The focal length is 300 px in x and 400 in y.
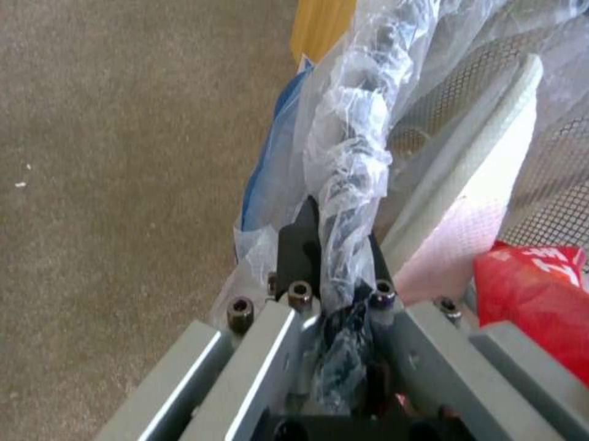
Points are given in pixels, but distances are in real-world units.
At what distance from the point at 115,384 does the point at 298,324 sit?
1.256 ft

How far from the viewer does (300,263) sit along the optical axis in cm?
11.2

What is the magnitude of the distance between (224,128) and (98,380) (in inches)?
13.72

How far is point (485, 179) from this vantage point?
148 millimetres

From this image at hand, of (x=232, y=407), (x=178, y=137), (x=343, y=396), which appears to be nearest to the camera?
(x=232, y=407)

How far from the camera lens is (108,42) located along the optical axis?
1.777 feet

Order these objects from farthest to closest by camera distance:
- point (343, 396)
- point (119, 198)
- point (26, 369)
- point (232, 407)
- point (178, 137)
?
point (178, 137)
point (119, 198)
point (26, 369)
point (343, 396)
point (232, 407)

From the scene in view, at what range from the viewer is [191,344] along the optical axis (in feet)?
0.263

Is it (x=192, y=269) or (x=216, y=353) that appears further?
(x=192, y=269)

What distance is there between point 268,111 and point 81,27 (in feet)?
1.162

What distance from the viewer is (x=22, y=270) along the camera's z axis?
390 mm

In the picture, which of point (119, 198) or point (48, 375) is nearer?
point (48, 375)

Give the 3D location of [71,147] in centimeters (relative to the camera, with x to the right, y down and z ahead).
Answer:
(-34.6, -8.7, 46.1)

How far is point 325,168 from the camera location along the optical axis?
11.7 centimetres

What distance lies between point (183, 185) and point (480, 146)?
43.8 centimetres

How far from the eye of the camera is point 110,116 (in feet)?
1.625

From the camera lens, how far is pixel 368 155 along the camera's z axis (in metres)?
0.111

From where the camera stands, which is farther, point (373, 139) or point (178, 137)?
point (178, 137)

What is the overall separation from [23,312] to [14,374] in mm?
56

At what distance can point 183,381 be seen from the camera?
0.235 ft

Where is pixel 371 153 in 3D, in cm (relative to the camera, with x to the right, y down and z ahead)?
(2.9, -1.9, 11.1)

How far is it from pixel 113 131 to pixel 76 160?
0.063 m

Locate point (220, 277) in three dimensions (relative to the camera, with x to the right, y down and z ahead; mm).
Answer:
(-111, 63, 455)
